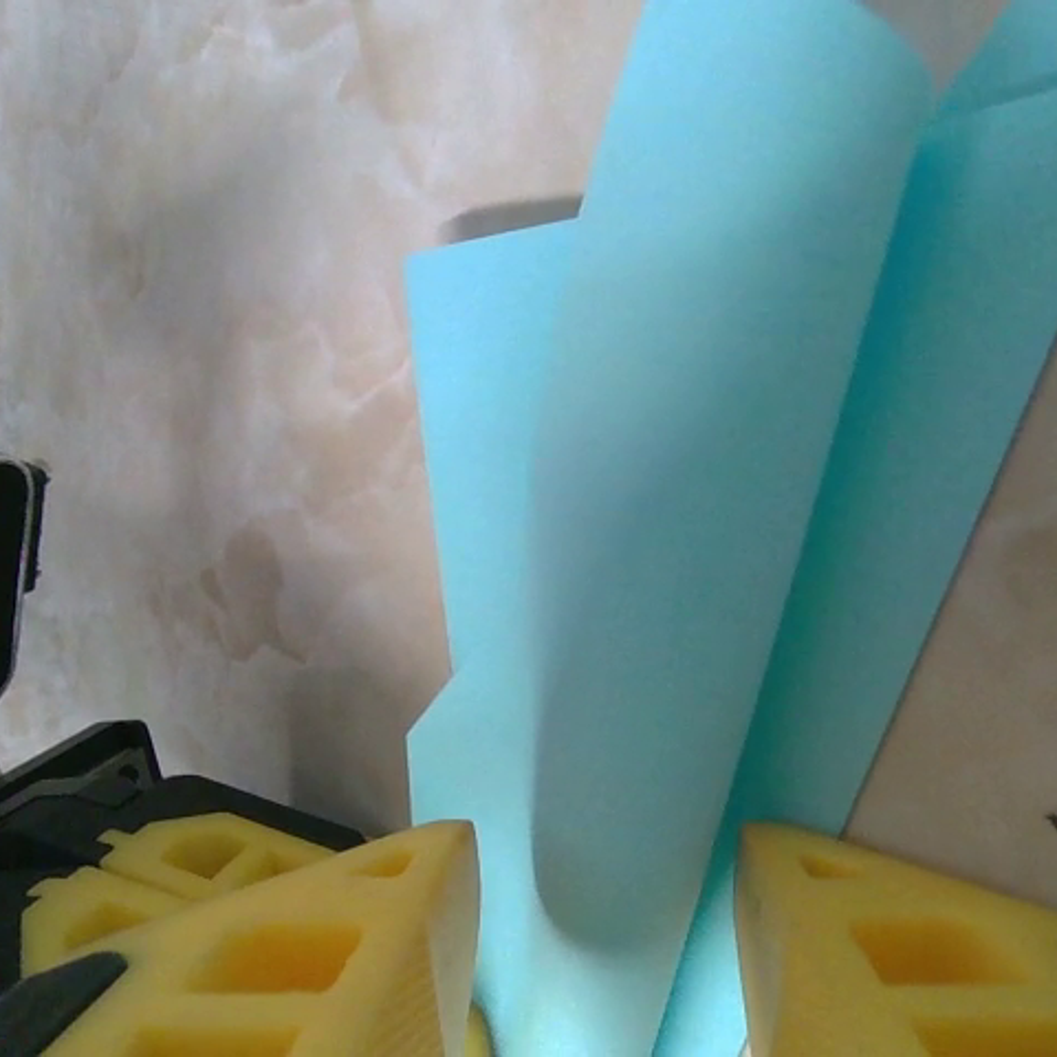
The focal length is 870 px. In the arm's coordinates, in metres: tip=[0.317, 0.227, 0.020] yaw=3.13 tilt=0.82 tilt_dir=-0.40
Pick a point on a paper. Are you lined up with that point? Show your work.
Paper: pixel (716, 507)
Going straight down, the gripper lands at: (611, 865)
Gap right in the image ≈ 0.015 m
Gap up in the image ≈ 0.040 m
Image right, in the arm's axes = (cos(yaw), sin(yaw)) = (cos(3.13), sin(3.13)) = (-1.000, 0.012)
Image up, in the arm's axes = (-sin(yaw), cos(yaw)) = (-0.012, -1.000)
Move = gap right × image right + gap up × image up = 0.015 × (-1.000, 0.012) + 0.040 × (-0.012, -1.000) = (-0.015, -0.040) m
Target = tip + move = (0.317, 0.227) + (-0.015, -0.040) = (0.302, 0.187) m
Length of the move = √((-0.015)² + (-0.040)²) = 0.043 m
Lined up (within 0.02 m)? 0.043 ≥ 0.02, so no
